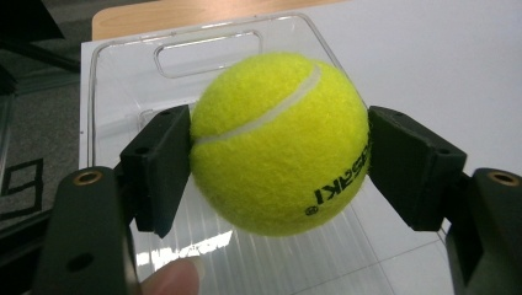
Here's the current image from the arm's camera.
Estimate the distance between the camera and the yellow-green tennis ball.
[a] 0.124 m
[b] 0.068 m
b
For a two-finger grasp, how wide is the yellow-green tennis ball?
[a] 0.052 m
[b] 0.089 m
a
